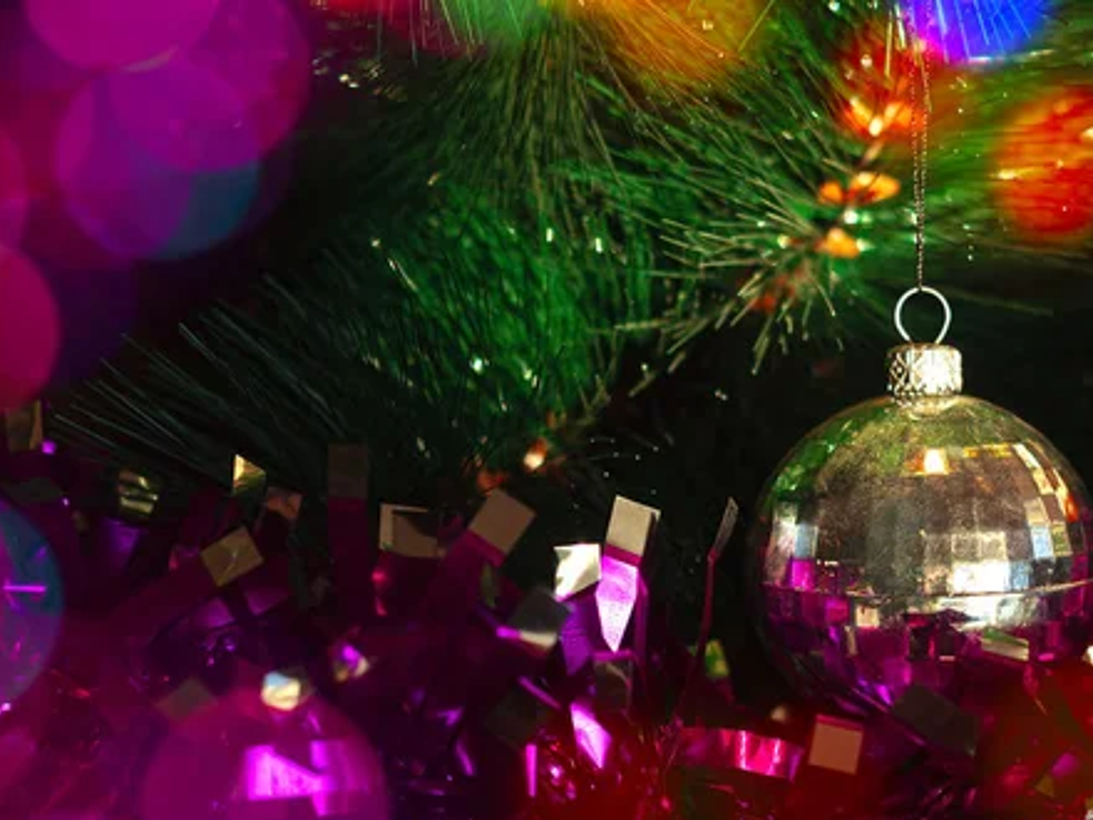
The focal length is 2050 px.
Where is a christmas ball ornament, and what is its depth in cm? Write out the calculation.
Pixel: (925, 545)
Endpoints: (756, 580), (1089, 510)
Size in pixels = √((1089 - 756)² + (580 - 510)²) = 340 px
Actual size ≈ 6.0 cm
Depth = focal length × actual size / size in pixels = 2050 × 6.0 / 340 = 36.2 cm
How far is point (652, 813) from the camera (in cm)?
30.5
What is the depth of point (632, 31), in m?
0.378
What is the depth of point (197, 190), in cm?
36.5
